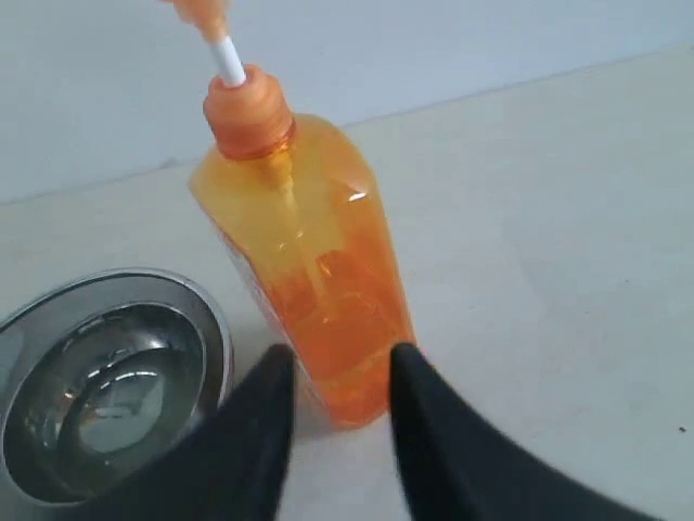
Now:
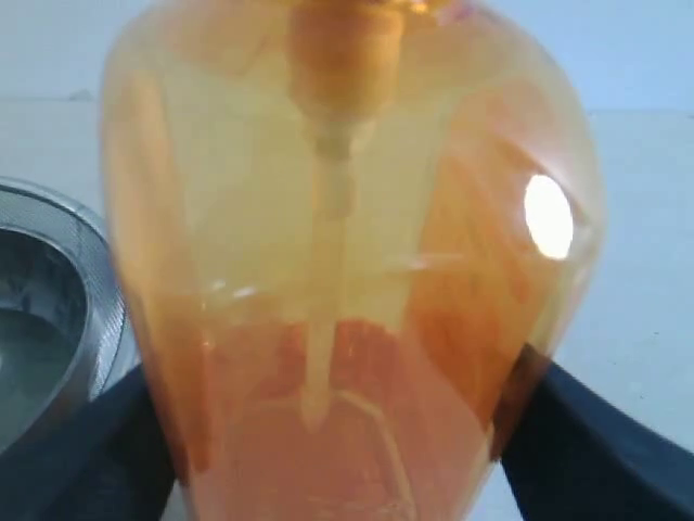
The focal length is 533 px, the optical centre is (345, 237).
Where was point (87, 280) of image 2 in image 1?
[198, 328]
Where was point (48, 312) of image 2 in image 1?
[182, 346]
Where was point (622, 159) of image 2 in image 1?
[613, 112]
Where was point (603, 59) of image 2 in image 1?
[585, 21]
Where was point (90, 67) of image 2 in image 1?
[169, 142]
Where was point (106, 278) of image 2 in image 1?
[209, 325]
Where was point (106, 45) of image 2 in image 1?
[176, 123]
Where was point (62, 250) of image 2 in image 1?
[181, 310]
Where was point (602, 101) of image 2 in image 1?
[596, 54]
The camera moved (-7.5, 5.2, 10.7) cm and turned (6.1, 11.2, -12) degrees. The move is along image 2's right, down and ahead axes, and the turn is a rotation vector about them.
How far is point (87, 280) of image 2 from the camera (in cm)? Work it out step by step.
In image 1: (198, 328)
Lens distortion: small
Without the rotation = (198, 328) rotated by (-6.1, -11.2, 12) degrees = (49, 350)
Parallax in y = 350 - 280 = 70 px
Pixels from centre = 350 - 237 = 113 px
Depth = (focal length * move down - pixels from centre * move ahead) / parallax = (533 * 5.2 - 113 * 10.7) / 70 = (2771.6 - 1209.1) / 70 = 1562.5 / 70 = 22.3 cm
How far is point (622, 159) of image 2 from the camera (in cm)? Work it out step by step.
In image 1: (613, 112)
Lens distortion: small
Without the rotation = (613, 112) rotated by (-6.1, -11.2, 12) degrees = (503, 220)
Parallax in x = 503 - 622 = -119 px
Pixels from centre = 503 - 345 = 158 px
Depth = (focal length * move right - pixels from centre * move ahead) / parallax = (533 * (-7.5) - 158 * 10.7) / (-119) = (-3997.5 - 1690.6) / (-119) = -5688.1 / (-119) = 47.8 cm
